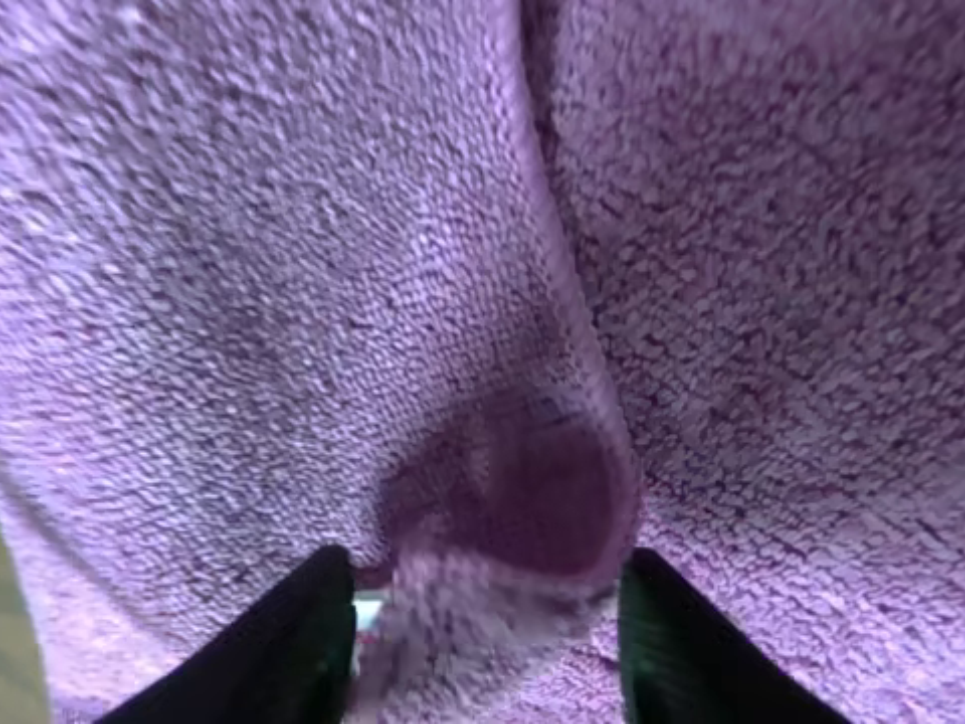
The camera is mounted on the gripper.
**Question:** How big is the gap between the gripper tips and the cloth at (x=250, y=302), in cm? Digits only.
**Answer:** 6.1

